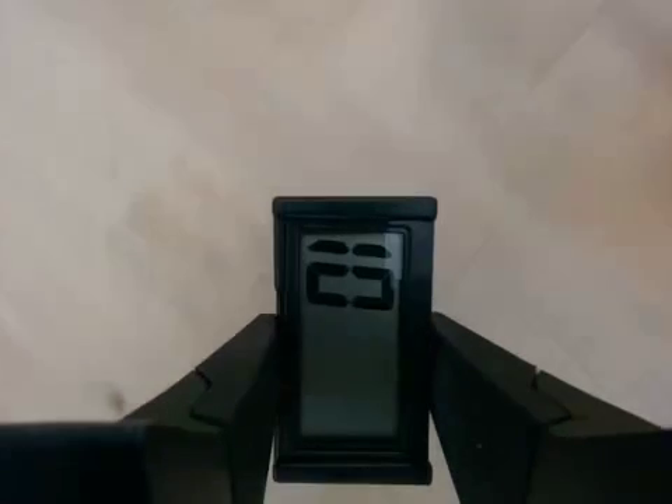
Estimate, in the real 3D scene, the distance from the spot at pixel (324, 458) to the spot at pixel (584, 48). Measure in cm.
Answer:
Just about 15.8 cm.
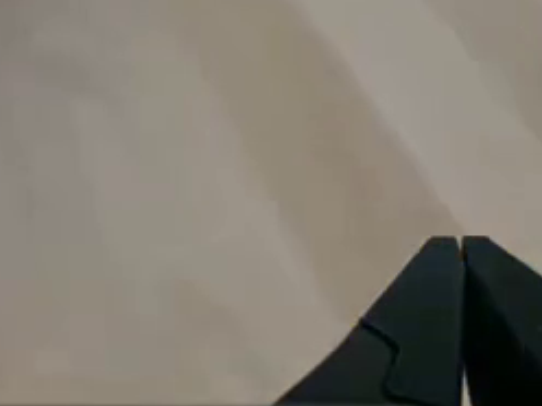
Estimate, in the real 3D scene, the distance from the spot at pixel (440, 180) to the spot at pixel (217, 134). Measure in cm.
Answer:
Just about 7.5 cm.
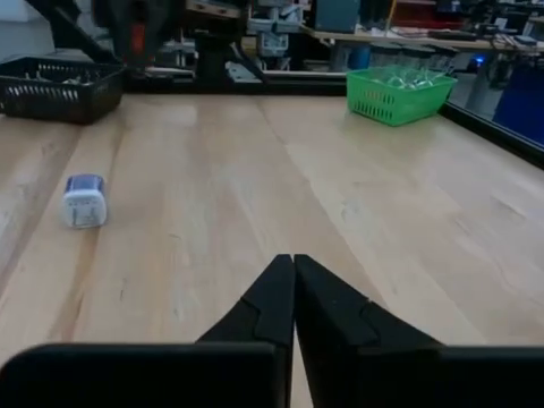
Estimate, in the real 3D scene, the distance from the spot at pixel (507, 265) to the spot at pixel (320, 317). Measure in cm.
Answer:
Just about 27.5 cm.
